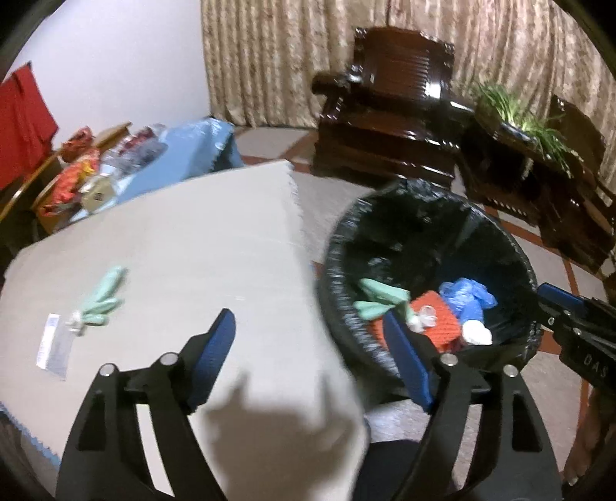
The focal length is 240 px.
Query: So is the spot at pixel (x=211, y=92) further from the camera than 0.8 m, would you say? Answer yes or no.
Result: yes
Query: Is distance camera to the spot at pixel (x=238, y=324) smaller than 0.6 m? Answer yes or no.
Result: yes
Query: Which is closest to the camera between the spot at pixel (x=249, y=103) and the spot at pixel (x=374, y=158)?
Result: spot at pixel (x=374, y=158)
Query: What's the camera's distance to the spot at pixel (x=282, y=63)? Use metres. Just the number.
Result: 1.6
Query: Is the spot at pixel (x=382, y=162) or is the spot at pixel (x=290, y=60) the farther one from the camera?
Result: spot at pixel (x=290, y=60)
